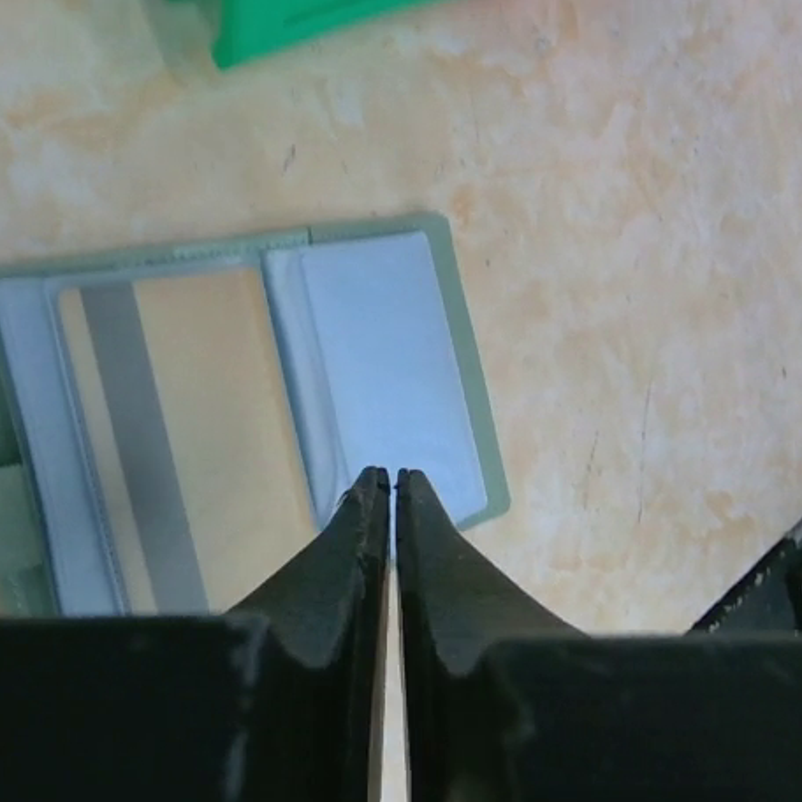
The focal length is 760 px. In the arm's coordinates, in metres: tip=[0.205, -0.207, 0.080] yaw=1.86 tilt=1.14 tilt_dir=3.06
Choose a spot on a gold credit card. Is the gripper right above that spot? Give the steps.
Gold credit card: at (197, 430)
Where the gripper would land: (248, 491)
Error right in the image ~ -0.015 m
Error up in the image ~ 0.015 m
Image right, in the arm's axes = (cos(yaw), sin(yaw)) = (cos(1.86), sin(1.86)) = (-0.285, 0.958)
Image up, in the arm's axes = (-sin(yaw), cos(yaw)) = (-0.958, -0.285)
Move = error right * image right + error up * image up = -0.015 * (-0.285, 0.958) + 0.015 * (-0.958, -0.285) = (-0.010, -0.019) m
Target = tip + move = (0.205, -0.207) + (-0.010, -0.019) = (0.195, -0.226) m
Length of the move = sqrt((-0.010)**2 + (-0.019)**2) = 0.021 m
Lined up (within 0.02 m)? 0.021 >= 0.02, so no
